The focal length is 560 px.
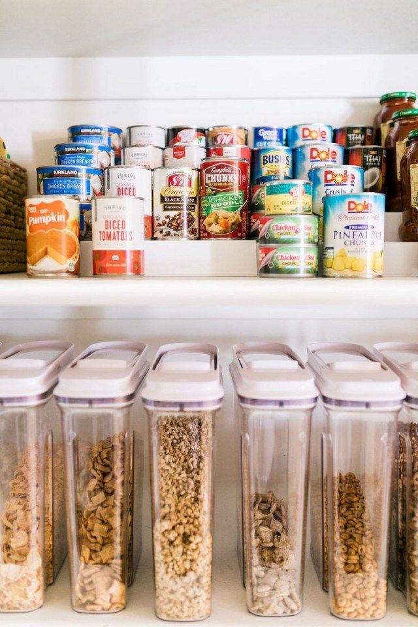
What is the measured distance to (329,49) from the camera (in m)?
1.10

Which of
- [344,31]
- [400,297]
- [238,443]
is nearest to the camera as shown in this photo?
[400,297]

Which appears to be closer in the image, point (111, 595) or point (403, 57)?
point (111, 595)

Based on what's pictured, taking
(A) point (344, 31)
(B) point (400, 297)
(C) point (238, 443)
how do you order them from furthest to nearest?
(A) point (344, 31)
(C) point (238, 443)
(B) point (400, 297)

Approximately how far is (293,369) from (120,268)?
0.96 ft

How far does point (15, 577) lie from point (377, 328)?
80 centimetres

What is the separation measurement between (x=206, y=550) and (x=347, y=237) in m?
0.49

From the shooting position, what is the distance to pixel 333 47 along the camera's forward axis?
1.08 metres

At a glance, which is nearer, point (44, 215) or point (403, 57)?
point (44, 215)

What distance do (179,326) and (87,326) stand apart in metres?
0.19

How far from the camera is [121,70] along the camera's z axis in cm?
113

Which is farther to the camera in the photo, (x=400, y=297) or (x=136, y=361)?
(x=136, y=361)

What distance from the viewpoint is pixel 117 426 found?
80 cm

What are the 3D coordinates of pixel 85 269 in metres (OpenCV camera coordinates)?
(-0.21, -0.08, 0.97)

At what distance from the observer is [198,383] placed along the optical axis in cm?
75

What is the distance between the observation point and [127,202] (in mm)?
829

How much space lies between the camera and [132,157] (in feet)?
3.31

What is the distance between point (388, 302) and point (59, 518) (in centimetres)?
59

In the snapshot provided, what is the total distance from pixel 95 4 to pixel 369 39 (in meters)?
0.50

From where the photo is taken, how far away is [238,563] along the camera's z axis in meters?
0.91

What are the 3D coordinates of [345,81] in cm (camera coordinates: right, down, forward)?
(27, -46, 112)

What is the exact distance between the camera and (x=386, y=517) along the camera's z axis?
793 millimetres

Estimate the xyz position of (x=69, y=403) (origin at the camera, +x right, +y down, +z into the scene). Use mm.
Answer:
(-189, 123, 767)
